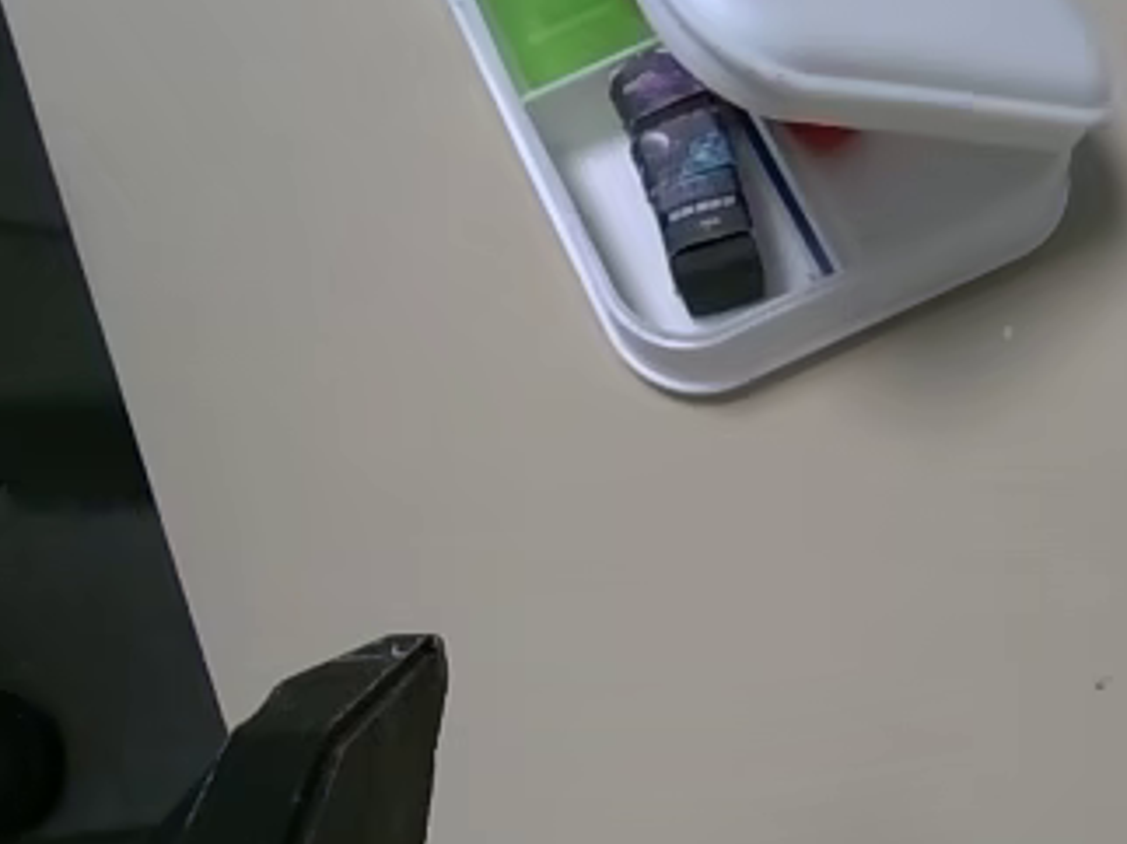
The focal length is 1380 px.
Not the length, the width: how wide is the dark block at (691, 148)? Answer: About 1.7 centimeters across.
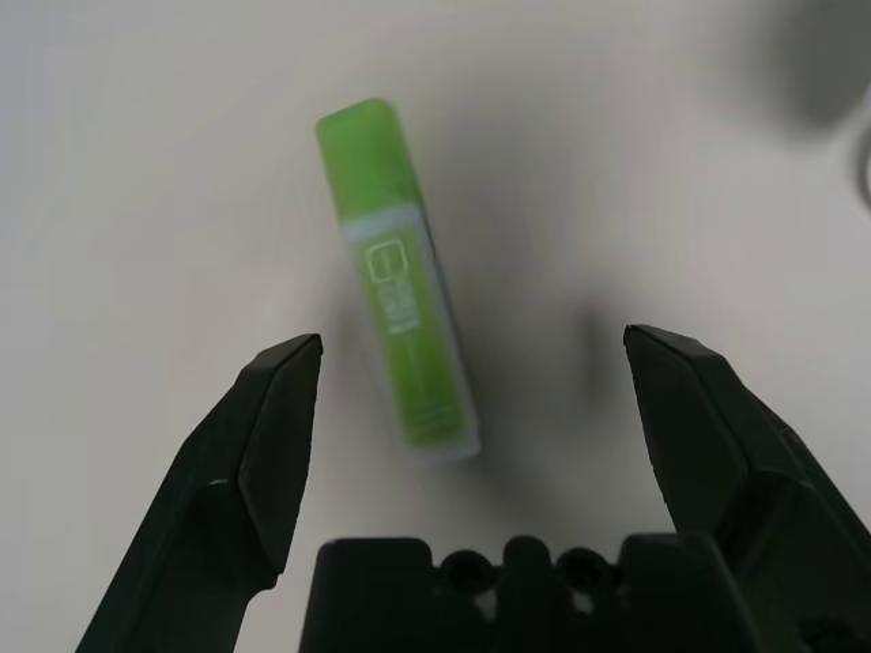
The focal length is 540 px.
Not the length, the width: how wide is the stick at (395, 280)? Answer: About 2.3 centimeters across.
